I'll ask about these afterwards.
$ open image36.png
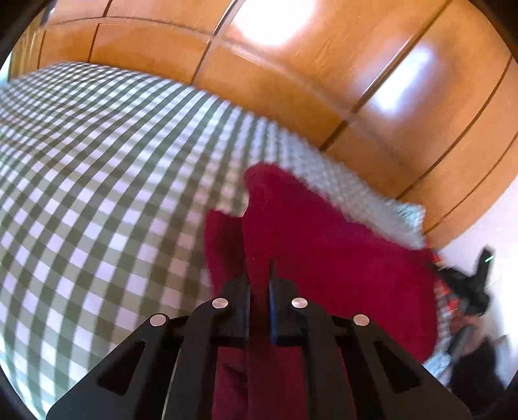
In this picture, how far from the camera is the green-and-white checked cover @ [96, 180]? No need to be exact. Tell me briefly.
Depth: 14 cm.

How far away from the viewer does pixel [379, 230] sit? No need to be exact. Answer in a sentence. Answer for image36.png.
I'd say 41 cm.

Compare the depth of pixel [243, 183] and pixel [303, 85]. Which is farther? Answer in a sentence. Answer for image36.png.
It's pixel [303, 85].

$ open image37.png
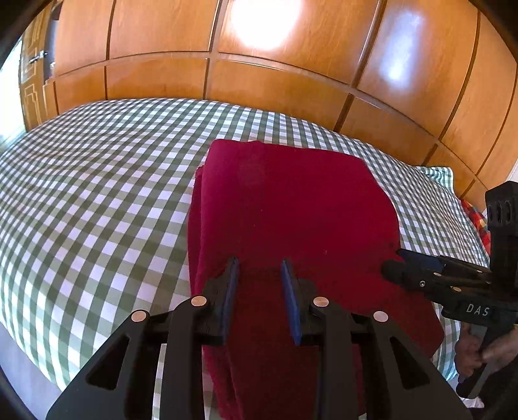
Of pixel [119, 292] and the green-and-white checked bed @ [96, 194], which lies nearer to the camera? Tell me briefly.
Going with pixel [119, 292].

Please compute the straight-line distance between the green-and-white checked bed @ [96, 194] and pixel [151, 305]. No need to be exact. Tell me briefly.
Just about 17 cm.

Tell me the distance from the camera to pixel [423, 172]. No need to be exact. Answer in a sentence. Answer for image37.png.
It's roughly 55 cm from the lens.

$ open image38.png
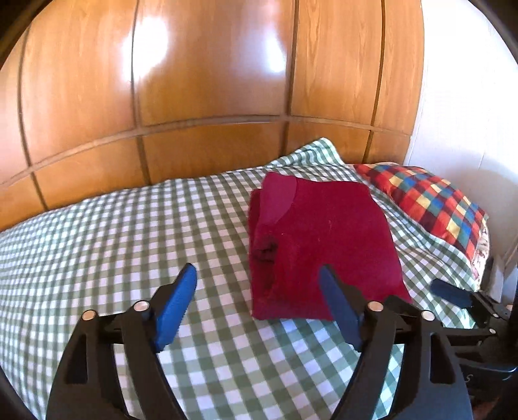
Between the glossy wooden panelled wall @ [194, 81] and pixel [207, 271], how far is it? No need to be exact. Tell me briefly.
Around 42 cm.

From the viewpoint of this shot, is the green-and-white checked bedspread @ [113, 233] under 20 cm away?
no

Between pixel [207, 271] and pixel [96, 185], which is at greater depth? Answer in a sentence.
It would be pixel [96, 185].

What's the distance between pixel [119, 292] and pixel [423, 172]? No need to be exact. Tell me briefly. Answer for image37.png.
roughly 87 cm

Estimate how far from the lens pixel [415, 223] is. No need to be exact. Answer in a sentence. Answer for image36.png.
I'd estimate 67 cm.

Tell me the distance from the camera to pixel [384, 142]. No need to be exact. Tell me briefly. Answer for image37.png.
About 53 cm.

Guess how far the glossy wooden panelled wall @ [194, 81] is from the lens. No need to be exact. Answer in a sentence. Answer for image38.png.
It's about 37 cm away.

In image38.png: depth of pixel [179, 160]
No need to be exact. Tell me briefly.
Looks like 48 cm.

